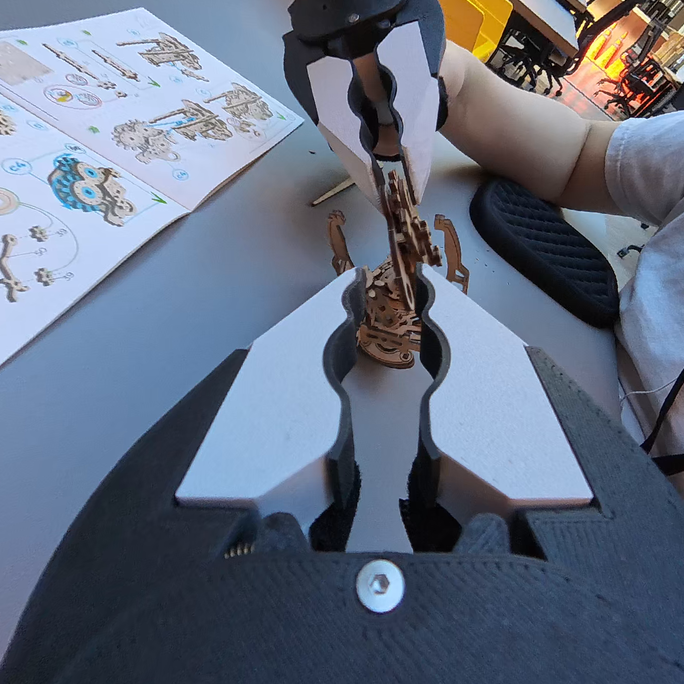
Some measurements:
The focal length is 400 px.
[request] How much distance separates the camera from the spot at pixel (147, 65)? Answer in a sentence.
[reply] The spot at pixel (147, 65) sits 27.8 cm from the camera.
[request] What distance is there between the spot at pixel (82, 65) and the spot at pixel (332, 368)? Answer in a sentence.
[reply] The spot at pixel (82, 65) and the spot at pixel (332, 368) sit about 28.0 cm from each other.
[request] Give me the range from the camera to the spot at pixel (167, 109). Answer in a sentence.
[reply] The scene depth at the spot at pixel (167, 109) is 26.3 cm.
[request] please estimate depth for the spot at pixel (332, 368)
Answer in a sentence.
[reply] The z-distance from the camera to the spot at pixel (332, 368) is 9.7 cm.
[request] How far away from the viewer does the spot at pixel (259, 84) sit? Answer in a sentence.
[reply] The distance between the lens and the spot at pixel (259, 84) is 32.3 cm.
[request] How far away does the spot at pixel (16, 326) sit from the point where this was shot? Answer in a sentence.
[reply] From where the picture was taken, the spot at pixel (16, 326) is about 17.1 cm away.
